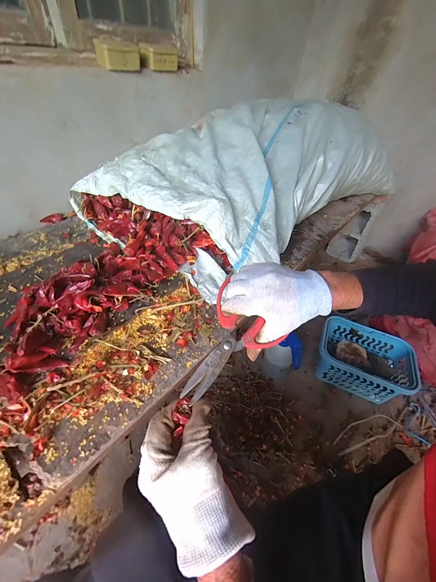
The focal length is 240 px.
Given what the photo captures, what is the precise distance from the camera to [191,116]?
3.426ft

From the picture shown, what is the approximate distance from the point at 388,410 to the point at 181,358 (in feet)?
2.84

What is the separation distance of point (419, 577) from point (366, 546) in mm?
57

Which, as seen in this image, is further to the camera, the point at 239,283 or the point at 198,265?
the point at 198,265

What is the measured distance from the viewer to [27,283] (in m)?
0.60

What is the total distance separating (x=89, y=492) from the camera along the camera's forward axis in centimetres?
68.1

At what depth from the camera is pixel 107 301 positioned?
1.779ft

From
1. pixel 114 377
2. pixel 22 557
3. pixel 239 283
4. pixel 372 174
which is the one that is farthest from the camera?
pixel 372 174

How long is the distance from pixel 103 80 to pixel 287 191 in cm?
66.4

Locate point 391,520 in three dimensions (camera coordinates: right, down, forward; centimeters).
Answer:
(16.2, 21.4, 22.8)

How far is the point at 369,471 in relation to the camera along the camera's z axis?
0.39 m

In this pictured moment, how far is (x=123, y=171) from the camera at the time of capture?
30.31 inches

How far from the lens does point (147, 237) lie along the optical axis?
676 mm

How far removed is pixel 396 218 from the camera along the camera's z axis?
1485 mm

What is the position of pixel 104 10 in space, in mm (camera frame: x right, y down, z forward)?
(-365, -900, 785)

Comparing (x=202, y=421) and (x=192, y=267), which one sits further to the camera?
(x=192, y=267)

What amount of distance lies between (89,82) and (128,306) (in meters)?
0.71

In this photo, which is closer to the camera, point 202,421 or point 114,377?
point 202,421

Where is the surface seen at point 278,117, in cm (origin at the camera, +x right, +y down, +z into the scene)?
(24.1, -68.9, 96.8)

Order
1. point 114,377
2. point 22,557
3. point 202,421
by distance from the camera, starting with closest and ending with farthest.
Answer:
point 202,421, point 114,377, point 22,557

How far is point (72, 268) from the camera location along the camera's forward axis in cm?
60.8

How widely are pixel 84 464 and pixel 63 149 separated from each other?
2.752 ft

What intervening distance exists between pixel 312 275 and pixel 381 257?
1681 mm
